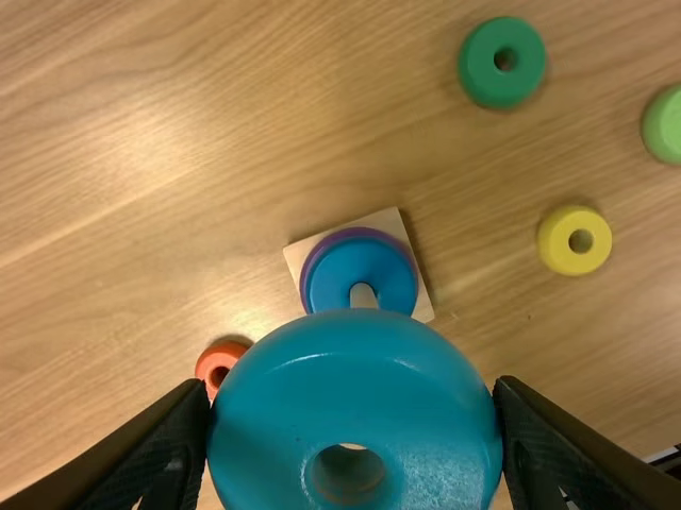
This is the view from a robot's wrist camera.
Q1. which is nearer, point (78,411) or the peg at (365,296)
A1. peg at (365,296)

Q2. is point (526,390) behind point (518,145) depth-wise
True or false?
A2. False

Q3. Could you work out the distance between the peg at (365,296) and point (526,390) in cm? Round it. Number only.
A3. 16

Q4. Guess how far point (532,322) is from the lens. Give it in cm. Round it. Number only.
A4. 31

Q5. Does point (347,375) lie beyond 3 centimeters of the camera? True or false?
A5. True

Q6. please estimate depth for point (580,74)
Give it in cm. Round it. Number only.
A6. 29

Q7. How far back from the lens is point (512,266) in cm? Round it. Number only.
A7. 31

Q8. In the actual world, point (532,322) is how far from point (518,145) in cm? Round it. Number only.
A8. 13

